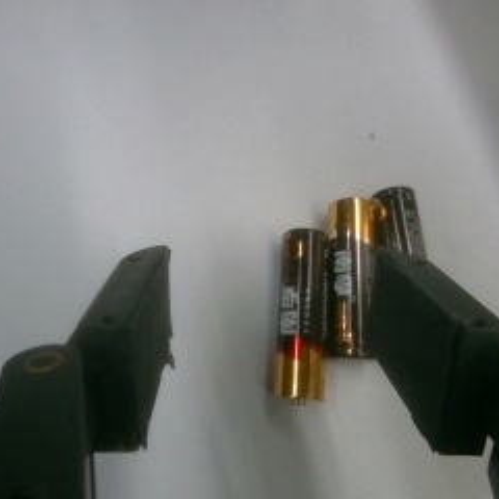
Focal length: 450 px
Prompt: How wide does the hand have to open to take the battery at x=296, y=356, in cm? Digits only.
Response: 1.2

